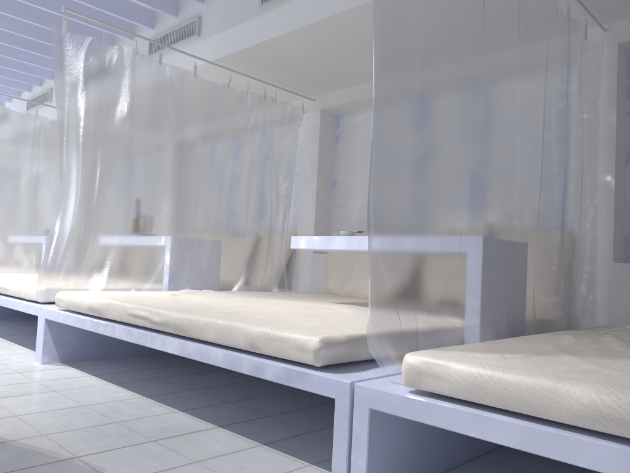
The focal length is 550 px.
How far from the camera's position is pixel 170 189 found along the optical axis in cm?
353

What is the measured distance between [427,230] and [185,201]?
2.29 m

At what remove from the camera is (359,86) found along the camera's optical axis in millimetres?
4190

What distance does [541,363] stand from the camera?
4.18 feet

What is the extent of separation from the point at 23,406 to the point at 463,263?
5.74ft

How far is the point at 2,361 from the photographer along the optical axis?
9.63 ft

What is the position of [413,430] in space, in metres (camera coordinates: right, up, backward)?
(0.28, -0.55, -1.55)

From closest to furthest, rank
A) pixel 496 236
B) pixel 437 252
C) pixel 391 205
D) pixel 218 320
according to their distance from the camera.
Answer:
1. pixel 391 205
2. pixel 437 252
3. pixel 218 320
4. pixel 496 236

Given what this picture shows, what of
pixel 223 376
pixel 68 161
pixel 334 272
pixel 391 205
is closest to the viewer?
pixel 391 205

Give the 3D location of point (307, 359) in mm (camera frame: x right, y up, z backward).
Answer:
(-22, -358, -1585)

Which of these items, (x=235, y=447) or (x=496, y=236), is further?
(x=496, y=236)

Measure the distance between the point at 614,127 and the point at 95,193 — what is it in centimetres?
293

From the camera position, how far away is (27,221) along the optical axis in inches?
197

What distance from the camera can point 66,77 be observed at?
10.2 ft

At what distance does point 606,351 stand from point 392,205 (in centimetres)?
70

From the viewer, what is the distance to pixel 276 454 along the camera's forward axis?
1.73 metres

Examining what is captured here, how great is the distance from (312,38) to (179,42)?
128cm

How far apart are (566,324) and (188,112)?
258 centimetres

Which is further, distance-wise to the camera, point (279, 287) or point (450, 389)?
point (279, 287)

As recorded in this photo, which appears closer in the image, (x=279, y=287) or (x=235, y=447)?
(x=235, y=447)

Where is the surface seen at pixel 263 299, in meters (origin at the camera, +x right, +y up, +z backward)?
(-0.28, -0.34, -2.98)

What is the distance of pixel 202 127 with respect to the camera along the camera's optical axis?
377cm

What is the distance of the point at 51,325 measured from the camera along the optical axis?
2.96m
